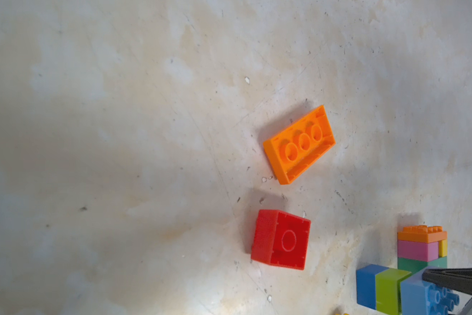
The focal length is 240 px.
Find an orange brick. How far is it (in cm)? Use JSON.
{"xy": [301, 143], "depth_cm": 18.1}
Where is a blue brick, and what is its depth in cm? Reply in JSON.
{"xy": [428, 301], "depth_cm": 19.1}
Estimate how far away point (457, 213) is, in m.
0.420
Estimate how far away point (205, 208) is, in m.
0.143
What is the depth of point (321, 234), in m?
0.205
